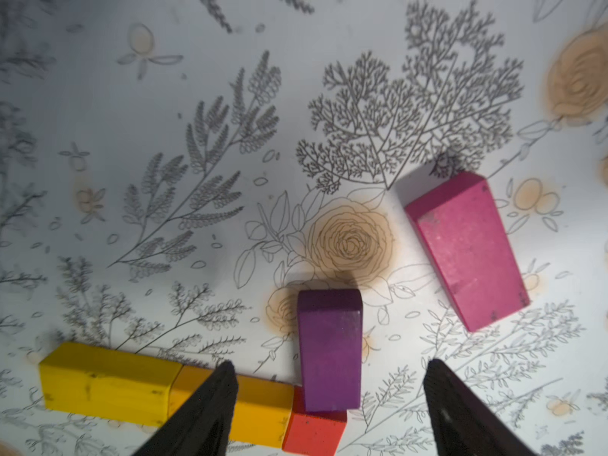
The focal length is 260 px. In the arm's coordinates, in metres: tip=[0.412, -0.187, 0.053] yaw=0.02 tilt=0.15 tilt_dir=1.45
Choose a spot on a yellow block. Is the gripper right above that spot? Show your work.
Yellow block: pixel (94, 380)
Going straight down, the gripper lands at: (327, 335)
Error right in the image ≈ -0.111 m
Error up in the image ≈ -0.025 m
Image right, in the arm's axes = (cos(yaw), sin(yaw)) = (cos(0.02), sin(0.02)) = (1.000, 0.020)
Image up, in the arm's axes = (-sin(yaw), cos(yaw)) = (-0.020, 1.000)
Move = error right × image right + error up × image up = -0.111 × (1.000, 0.020) + (-0.025) × (-0.020, 1.000) = (-0.111, -0.027) m
Goal = tip + move = (0.412, -0.187) + (-0.111, -0.027) = (0.301, -0.214) m
Length of the move = √((-0.111)² + (-0.027)²) = 0.114 m
Lined up (within 0.02 m)? 0.114 ≥ 0.02, so no
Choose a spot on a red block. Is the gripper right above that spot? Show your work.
Red block: pixel (315, 431)
Going straight down, the gripper lands at: (327, 335)
Error right in the image ≈ -0.006 m
Error up in the image ≈ -0.060 m
Image right, in the arm's axes = (cos(yaw), sin(yaw)) = (cos(0.02), sin(0.02)) = (1.000, 0.020)
Image up, in the arm's axes = (-sin(yaw), cos(yaw)) = (-0.020, 1.000)
Move = error right × image right + error up × image up = -0.006 × (1.000, 0.020) + (-0.060) × (-0.020, 1.000) = (-0.005, -0.060) m
Goal = tip + move = (0.412, -0.187) + (-0.005, -0.060) = (0.407, -0.247) m
Length of the move = √((-0.005)² + (-0.060)²) = 0.060 m
Lined up (within 0.02 m)? 0.060 ≥ 0.02, so no
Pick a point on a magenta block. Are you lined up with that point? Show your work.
Magenta block: pixel (454, 214)
Going straight down, the gripper lands at: (327, 335)
Error right in the image ≈ 0.047 m
Error up in the image ≈ 0.052 m
Image right, in the arm's axes = (cos(yaw), sin(yaw)) = (cos(0.02), sin(0.02)) = (1.000, 0.020)
Image up, in the arm's axes = (-sin(yaw), cos(yaw)) = (-0.020, 1.000)
Move = error right × image right + error up × image up = 0.047 × (1.000, 0.020) + 0.052 × (-0.020, 1.000) = (0.046, 0.053) m
Goal = tip + move = (0.412, -0.187) + (0.046, 0.053) = (0.458, -0.134) m
Length of the move = √(0.046² + 0.053²) = 0.070 m
Lined up (within 0.02 m)? 0.070 ≥ 0.02, so no
